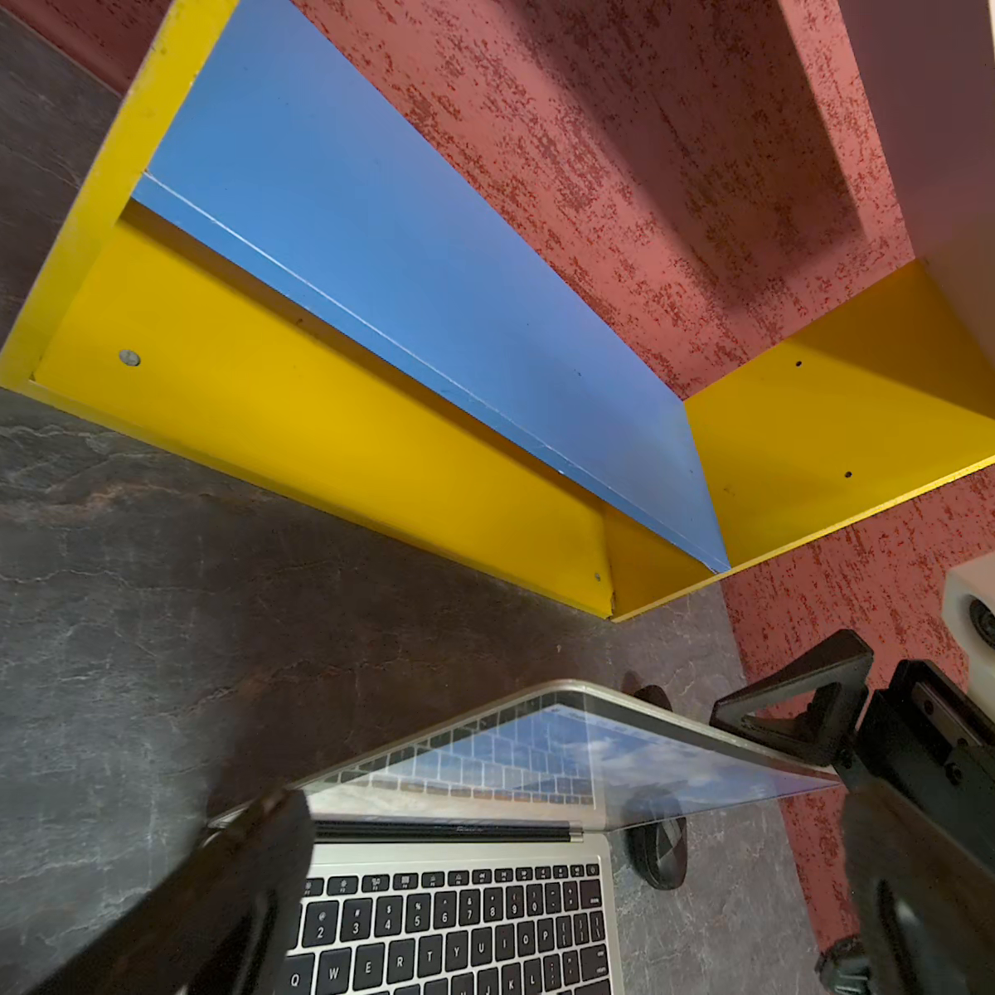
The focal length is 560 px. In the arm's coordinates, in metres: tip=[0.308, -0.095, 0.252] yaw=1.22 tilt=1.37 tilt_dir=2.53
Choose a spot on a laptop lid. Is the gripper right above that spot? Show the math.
Laptop lid: pixel (572, 754)
Spot straight below the gripper: (56, 952)
Offset right in the image ≈ 0.091 m
Offset up in the image ≈ 0.053 m
Image right, in the arm's axes = (cos(yaw), sin(yaw)) = (cos(1.22), sin(1.22)) = (0.344, 0.939)
Image up, in the arm's axes = (-sin(yaw), cos(yaw)) = (-0.939, 0.344)
Move = offset right × image right + offset up × image up = 0.091 × (0.344, 0.939) + 0.053 × (-0.939, 0.344) = (-0.018, 0.104) m
Goal = tip + move = (0.308, -0.095) + (-0.018, 0.104) = (0.290, 0.009) m
Distance to move = √((-0.018)² + 0.104²) = 0.106 m
Lined up (within 0.02 m)? 0.106 ≥ 0.02, so no
